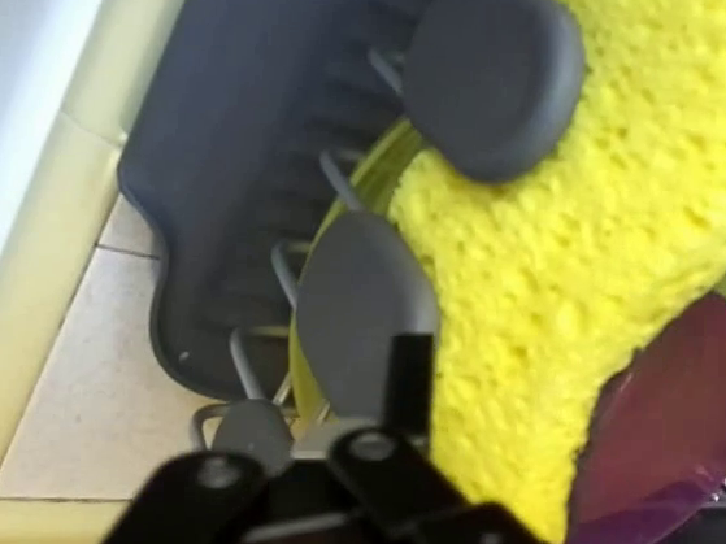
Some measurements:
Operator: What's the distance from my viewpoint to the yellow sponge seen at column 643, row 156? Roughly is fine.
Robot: 17 centimetres
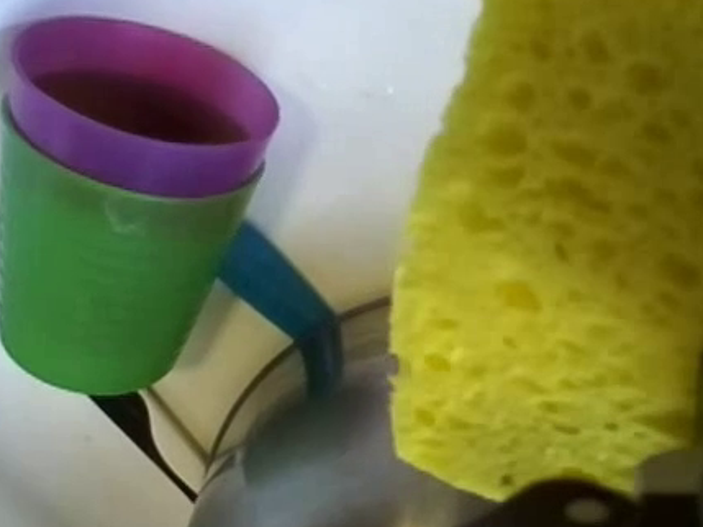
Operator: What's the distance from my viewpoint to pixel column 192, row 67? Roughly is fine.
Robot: 40 centimetres
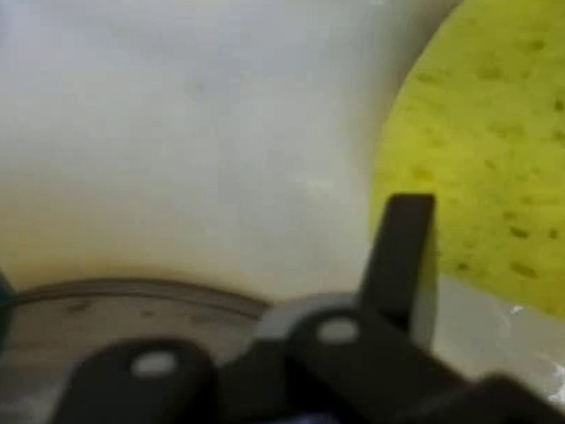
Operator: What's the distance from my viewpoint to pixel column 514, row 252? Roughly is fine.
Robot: 21 centimetres
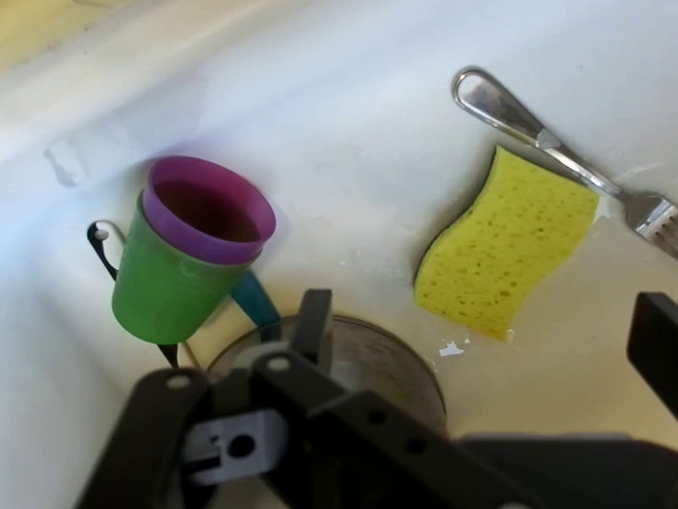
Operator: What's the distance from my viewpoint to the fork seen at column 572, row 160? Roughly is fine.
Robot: 34 centimetres
